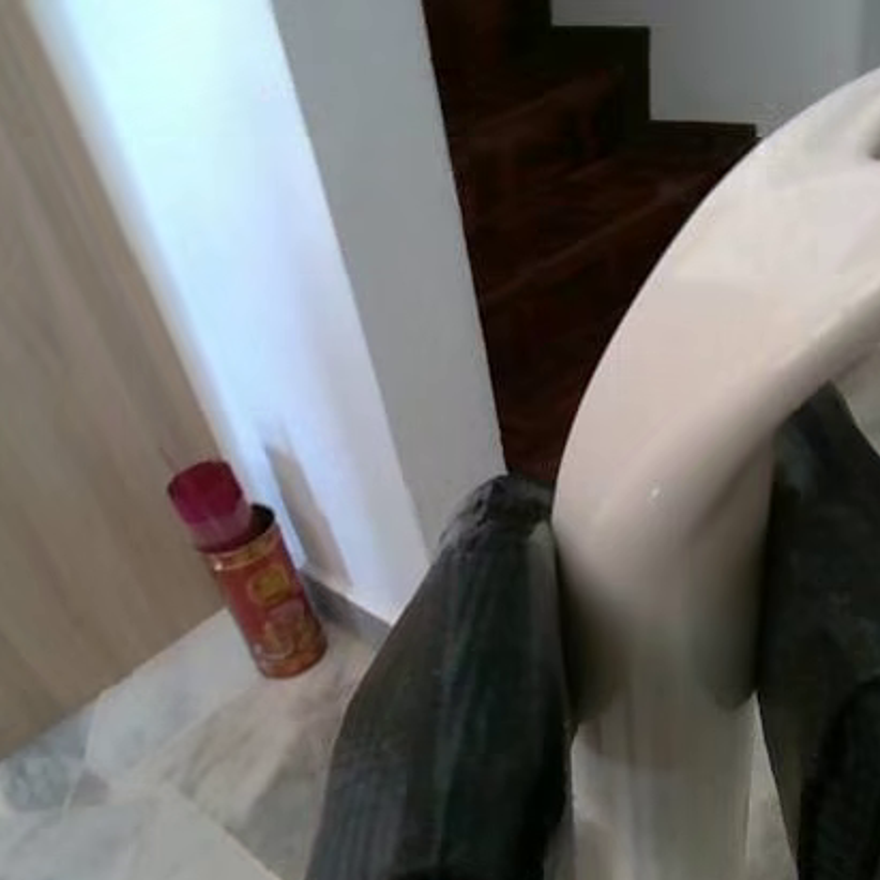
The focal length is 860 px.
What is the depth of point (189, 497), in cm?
99.1
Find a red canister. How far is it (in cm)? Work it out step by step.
Location: (236, 534)
Edges: (219, 583), (285, 548)
Span in the image = √((285 - 219)² + (583 - 548)²) = 75 px
Physical span ≈ 8.7 cm
Distance from the camera = focal length × physical span / span in the image = 860 × 8.7 / 75 = 99.8 cm
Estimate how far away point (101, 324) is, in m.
1.02
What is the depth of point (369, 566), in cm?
105.6
